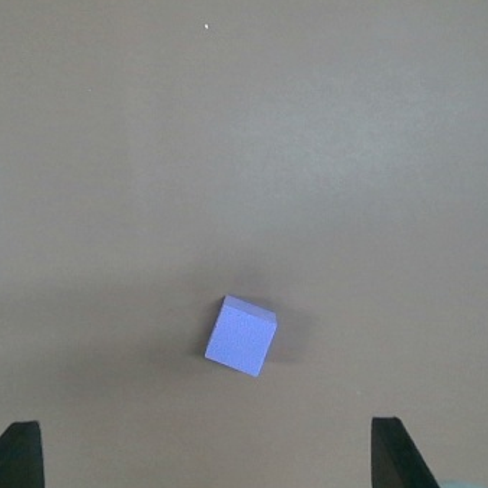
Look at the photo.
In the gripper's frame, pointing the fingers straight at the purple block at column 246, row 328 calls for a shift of 1.6 cm to the right and 9.6 cm down.
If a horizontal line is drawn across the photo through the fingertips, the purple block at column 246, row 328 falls above it.
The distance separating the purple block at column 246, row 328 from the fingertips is 42.4 cm.
